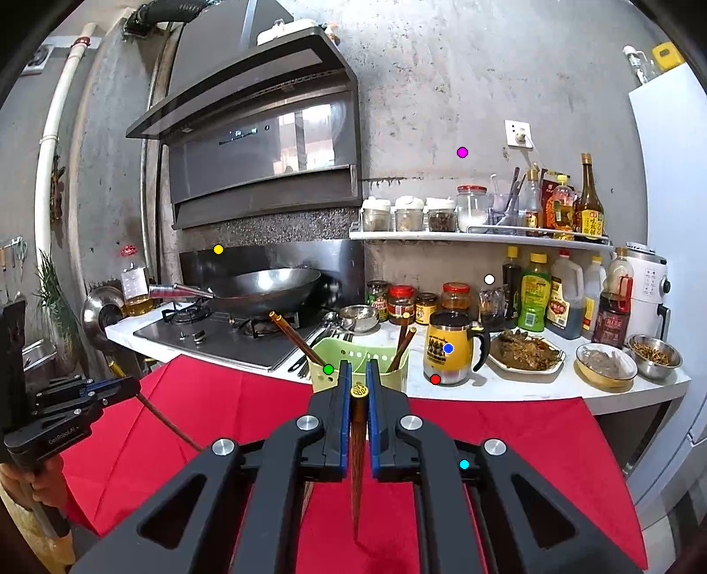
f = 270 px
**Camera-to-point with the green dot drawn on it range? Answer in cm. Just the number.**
36.8

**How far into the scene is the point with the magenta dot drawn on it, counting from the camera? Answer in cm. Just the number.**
69.7

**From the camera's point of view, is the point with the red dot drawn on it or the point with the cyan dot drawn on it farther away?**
point with the red dot drawn on it

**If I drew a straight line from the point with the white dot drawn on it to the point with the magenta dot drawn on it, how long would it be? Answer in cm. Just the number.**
40.7

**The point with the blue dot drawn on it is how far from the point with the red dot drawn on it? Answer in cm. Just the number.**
8.2

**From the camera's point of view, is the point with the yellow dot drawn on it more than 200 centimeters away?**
no

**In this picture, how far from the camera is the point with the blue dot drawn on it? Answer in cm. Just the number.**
48.7

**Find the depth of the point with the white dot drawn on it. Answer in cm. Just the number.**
78.7

